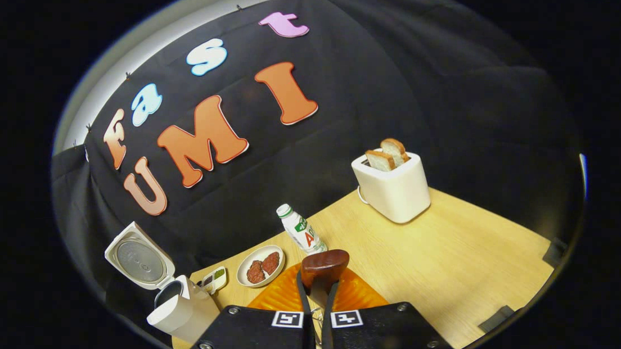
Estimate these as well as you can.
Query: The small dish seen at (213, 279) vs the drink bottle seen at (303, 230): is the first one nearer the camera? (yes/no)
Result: no
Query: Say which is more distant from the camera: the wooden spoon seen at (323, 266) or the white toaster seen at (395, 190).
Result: the white toaster
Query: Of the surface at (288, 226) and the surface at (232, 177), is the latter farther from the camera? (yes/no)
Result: yes
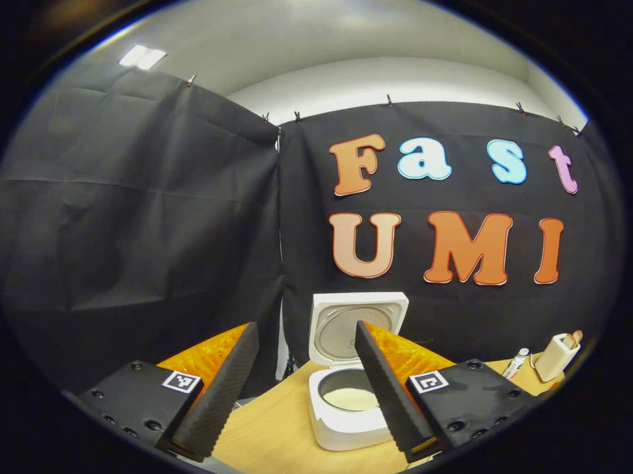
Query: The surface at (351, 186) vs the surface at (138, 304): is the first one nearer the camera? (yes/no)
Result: no
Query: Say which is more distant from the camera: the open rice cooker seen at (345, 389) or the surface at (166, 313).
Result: the surface at (166, 313)
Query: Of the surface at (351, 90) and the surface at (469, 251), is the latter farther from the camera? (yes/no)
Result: no
